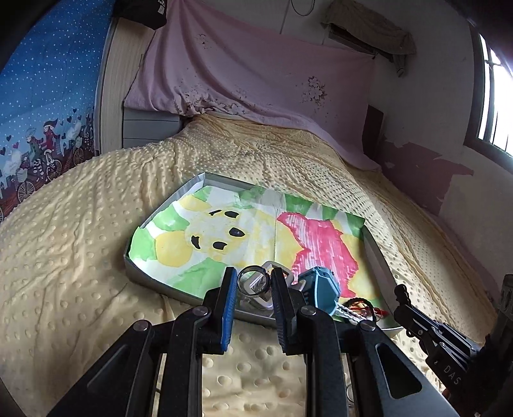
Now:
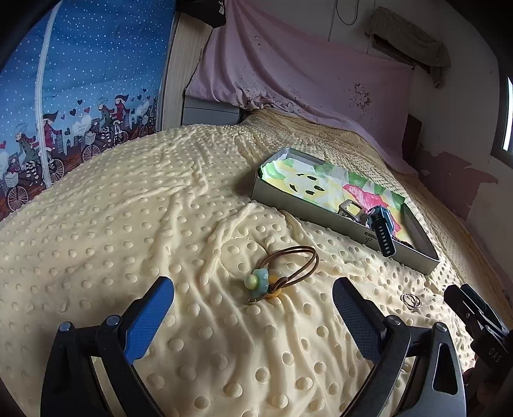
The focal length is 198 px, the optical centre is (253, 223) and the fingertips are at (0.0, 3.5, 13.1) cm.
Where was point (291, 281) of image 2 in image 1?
out of view
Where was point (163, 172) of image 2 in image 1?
[43, 248]
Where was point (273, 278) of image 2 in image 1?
out of view
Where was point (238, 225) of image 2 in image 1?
[99, 339]
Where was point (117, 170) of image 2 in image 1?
[8, 251]
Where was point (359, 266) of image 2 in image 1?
[265, 385]
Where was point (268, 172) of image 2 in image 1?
[160, 225]
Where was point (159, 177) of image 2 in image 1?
[39, 258]
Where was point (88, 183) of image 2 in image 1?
out of view
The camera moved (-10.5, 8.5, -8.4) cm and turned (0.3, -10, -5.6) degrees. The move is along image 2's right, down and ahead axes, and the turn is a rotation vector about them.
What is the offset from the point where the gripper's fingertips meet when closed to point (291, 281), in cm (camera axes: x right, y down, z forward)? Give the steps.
Match in image 1: out of view, so can't triangulate
Depth by eye ~ 15.5 cm
Right of the camera ~ 3.1 cm
Down from the camera ~ 4.7 cm
From the fingertips = (right, down, depth) - fingertips = (3.1, 4.7, 15.5) - (0.0, 3.5, 13.1) = (3.1, 1.2, 2.4) cm
Would closing now pinch that exact spot? no
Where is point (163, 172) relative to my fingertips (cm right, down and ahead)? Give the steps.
Match in image 1: (43, 248)
Lens distortion: too large to triangulate
Depth by eye ~ 27.0 cm
Right of the camera ~ -13.6 cm
Down from the camera ~ -7.8 cm
From the fingertips = (right, down, depth) - fingertips = (-13.6, -7.8, 27.0) - (0.0, 3.5, 13.1) = (-13.6, -11.3, 13.9) cm
Would closing now pinch that exact spot? no
